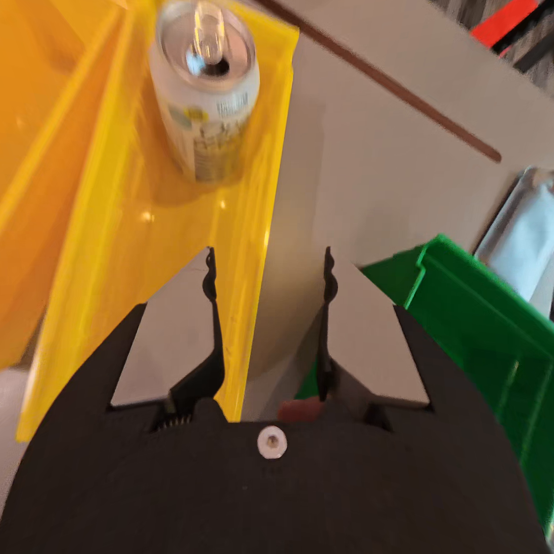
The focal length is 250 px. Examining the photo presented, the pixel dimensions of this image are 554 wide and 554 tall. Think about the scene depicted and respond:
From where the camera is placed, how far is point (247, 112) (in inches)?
6.41

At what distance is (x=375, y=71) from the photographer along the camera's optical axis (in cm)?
32.3

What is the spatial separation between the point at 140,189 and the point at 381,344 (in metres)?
0.22

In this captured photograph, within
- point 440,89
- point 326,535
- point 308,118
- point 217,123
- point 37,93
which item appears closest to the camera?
point 326,535

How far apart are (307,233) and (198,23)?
0.19 metres

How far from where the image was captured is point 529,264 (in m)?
0.36

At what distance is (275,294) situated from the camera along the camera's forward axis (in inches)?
10.41

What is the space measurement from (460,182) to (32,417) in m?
0.49

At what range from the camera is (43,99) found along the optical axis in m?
0.21

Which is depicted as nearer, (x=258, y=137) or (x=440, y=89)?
(x=258, y=137)

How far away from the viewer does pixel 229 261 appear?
24.7 cm

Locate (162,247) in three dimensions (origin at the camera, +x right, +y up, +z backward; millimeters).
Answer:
(-110, 28, -233)

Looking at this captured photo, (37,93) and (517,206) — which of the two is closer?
(37,93)

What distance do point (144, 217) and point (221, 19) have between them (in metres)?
0.16

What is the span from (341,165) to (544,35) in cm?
276.5

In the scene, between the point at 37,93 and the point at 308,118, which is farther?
the point at 308,118

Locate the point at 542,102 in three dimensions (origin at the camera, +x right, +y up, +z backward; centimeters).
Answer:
(44.2, 29.1, -41.9)

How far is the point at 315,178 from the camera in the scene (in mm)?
287

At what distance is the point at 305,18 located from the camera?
11.73 inches

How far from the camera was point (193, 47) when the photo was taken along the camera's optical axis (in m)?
0.13

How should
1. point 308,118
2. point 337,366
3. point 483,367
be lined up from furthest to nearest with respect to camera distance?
point 483,367, point 308,118, point 337,366

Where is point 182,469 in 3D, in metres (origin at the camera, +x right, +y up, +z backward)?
(-0.017, -0.035, -0.046)

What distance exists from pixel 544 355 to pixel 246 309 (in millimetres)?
319
